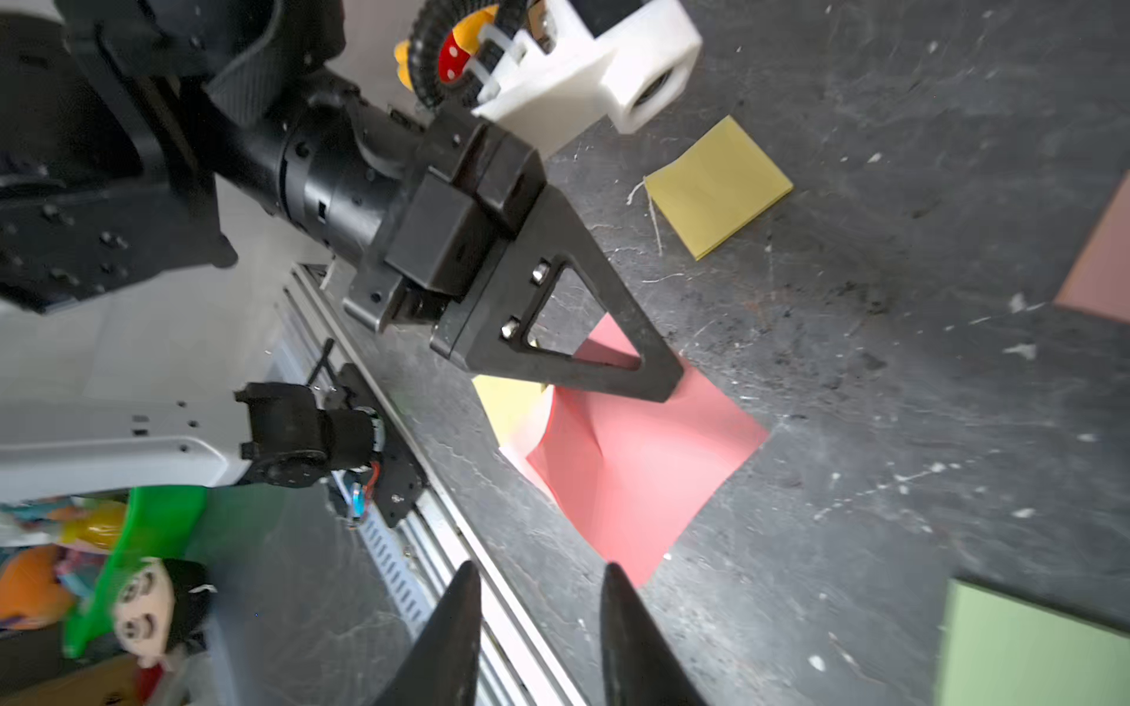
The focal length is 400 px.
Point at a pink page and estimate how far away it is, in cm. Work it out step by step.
Position in the image: (630, 462)
Edges: (569, 518), (695, 368)
Size in pixels = √((695 - 569)² + (518 - 368)²) = 196 px
True size ≈ 7.4 cm
Depth = focal length × true size / size in pixels = 400 × 7.4 / 196 = 15.1 cm
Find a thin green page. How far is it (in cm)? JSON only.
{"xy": [994, 643], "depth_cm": 20.3}
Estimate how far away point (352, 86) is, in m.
0.138
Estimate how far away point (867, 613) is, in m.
0.235
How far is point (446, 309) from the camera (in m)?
0.139
